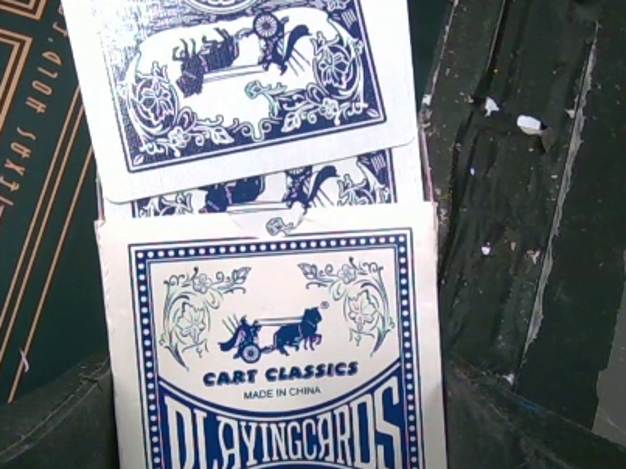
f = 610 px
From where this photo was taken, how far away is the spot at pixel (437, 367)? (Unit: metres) 0.119 metres.
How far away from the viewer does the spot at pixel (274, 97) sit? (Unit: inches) 4.8 inches.
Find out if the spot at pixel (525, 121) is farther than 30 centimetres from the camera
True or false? True.
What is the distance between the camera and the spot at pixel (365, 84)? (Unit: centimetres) 12.5 centimetres.
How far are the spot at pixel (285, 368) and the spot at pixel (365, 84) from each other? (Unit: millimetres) 59 millimetres.
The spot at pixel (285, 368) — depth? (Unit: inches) 4.5 inches.
